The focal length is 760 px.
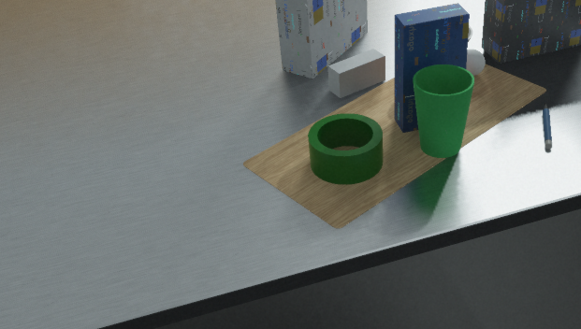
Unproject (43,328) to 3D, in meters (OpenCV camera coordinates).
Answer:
(-0.282, 0.187, 0.864)

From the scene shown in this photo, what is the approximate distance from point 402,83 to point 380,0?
454 mm

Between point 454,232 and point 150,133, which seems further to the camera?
point 150,133

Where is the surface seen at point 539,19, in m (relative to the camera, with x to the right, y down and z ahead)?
(0.396, -0.231, 1.212)

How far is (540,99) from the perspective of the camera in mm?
1150

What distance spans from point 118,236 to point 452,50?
0.513m

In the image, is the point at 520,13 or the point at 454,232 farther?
the point at 520,13

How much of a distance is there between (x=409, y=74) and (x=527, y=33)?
0.945 feet

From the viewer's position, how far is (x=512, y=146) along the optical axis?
1063mm

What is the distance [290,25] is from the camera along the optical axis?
121.6 cm

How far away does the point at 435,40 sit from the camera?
1028 mm

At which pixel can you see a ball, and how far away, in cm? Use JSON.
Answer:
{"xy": [474, 62], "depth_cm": 118.7}

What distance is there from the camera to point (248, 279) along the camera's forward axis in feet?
2.950

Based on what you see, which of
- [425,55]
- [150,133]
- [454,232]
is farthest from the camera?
[150,133]

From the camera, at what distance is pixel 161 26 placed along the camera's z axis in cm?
145.5

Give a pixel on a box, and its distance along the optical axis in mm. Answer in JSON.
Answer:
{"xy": [425, 50], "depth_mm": 1033}

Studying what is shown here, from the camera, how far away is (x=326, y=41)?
4.114 feet

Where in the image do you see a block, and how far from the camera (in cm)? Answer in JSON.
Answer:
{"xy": [356, 73], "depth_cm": 119.0}

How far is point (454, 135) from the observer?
1.029m

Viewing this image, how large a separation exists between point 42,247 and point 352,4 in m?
0.648
